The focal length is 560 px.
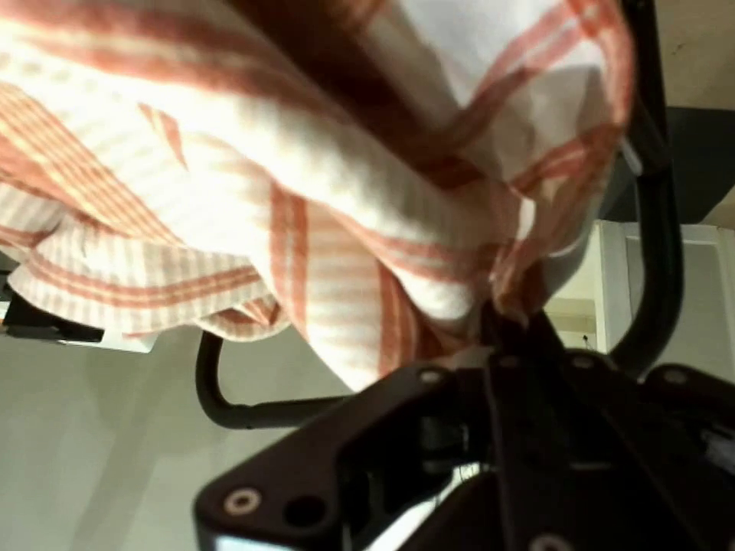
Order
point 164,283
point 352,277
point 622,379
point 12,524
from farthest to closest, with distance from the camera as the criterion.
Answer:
point 12,524 > point 164,283 > point 352,277 > point 622,379

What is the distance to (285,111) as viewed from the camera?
11.7 centimetres

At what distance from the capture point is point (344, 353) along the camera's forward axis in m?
0.151

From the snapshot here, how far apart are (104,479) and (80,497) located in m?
0.092

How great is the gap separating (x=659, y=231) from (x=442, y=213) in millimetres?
124

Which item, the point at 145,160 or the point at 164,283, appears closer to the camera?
the point at 145,160

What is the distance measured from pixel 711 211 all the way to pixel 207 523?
240.0 centimetres

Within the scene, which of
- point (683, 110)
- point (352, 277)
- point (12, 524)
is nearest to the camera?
point (352, 277)

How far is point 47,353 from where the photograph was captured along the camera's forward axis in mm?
2146

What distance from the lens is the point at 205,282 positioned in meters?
0.214

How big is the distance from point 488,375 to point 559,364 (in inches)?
0.68

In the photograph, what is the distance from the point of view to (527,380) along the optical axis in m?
0.117

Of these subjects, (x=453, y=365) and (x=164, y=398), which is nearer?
(x=453, y=365)

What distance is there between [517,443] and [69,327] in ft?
1.829

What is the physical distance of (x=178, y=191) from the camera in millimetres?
164

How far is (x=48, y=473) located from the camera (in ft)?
6.598

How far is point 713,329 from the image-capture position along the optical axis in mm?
2184

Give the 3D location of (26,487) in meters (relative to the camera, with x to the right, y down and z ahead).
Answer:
(-1.156, 0.725, 2.002)

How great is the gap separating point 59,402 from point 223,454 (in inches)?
24.72

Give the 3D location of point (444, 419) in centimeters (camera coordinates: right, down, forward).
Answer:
(1.6, 3.1, 11.8)

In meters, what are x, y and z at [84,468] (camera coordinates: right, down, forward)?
(-0.968, 0.666, 2.008)

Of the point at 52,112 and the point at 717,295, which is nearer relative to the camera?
the point at 52,112

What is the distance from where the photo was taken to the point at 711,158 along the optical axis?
174.0 cm
